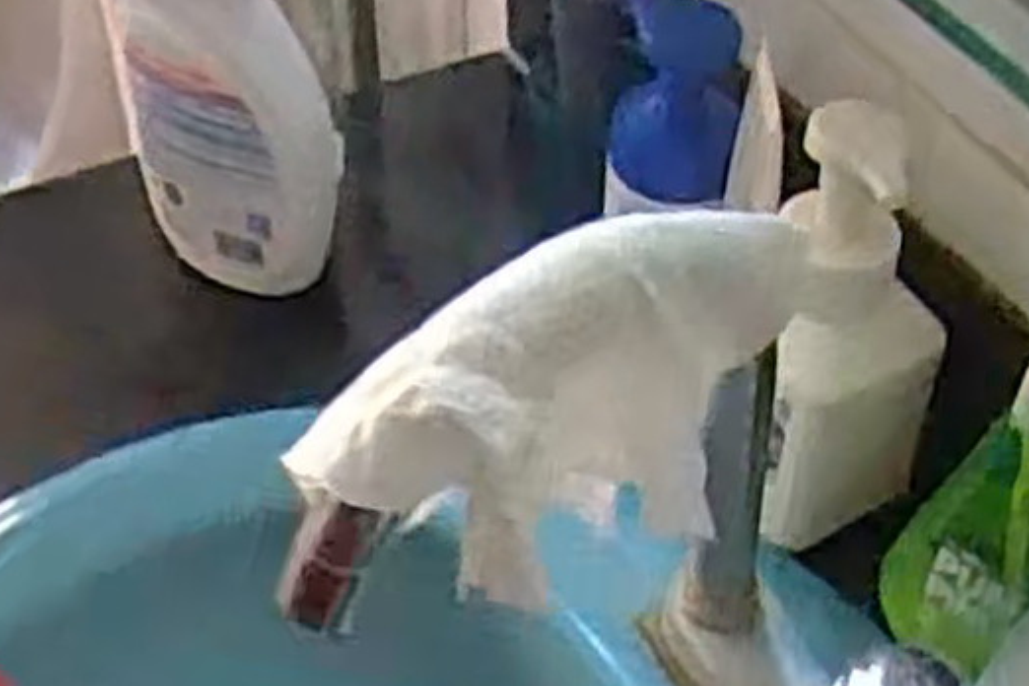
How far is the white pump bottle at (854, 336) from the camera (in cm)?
59.7
